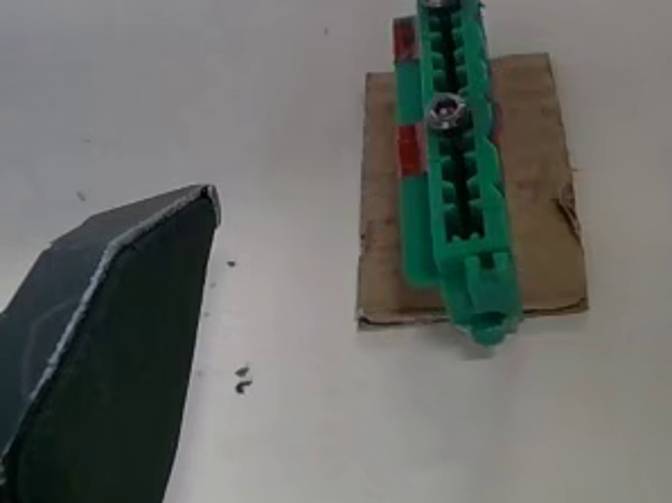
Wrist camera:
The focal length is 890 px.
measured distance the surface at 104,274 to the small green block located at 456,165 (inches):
1.9
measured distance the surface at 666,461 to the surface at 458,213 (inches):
1.4
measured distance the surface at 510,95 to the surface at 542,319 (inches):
1.4
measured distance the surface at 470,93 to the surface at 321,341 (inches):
1.4
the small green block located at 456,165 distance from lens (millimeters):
108
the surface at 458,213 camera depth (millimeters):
105
